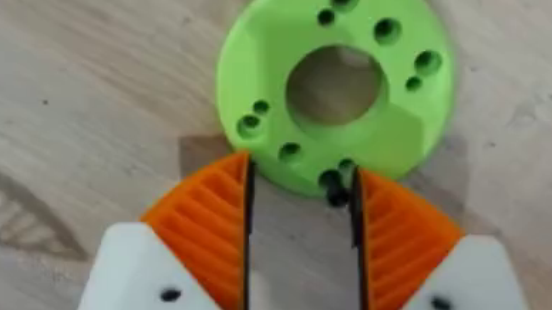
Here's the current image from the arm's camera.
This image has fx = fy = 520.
Which is closer: the small dark screw at (335,185), the spot at pixel (133,292)?
(A) the spot at pixel (133,292)
(B) the small dark screw at (335,185)
Answer: A
How far is the green round disc at (335,73) from where the picture was taken?
(A) 20.5 cm
(B) 11.7 cm
Answer: A
What is the distance between the camera and the spot at pixel (310,24)?
(A) 19.4 cm
(B) 7.7 cm
(C) 12.2 cm
(D) 30.9 cm
Answer: A
whats closer to the camera the spot at pixel (118,151) or the spot at pixel (393,77)
(A) the spot at pixel (118,151)
(B) the spot at pixel (393,77)
Answer: B
